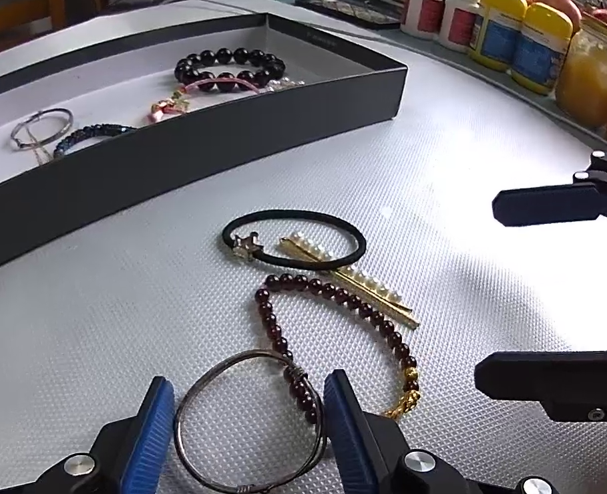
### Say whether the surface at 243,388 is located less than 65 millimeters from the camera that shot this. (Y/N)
N

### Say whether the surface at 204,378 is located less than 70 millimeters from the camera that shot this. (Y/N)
N

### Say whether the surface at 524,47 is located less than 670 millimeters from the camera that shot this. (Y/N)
Y

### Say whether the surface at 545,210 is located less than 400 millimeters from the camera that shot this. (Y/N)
Y

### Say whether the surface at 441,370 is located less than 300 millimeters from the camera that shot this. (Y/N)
Y

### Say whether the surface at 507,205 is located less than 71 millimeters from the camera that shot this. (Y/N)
N

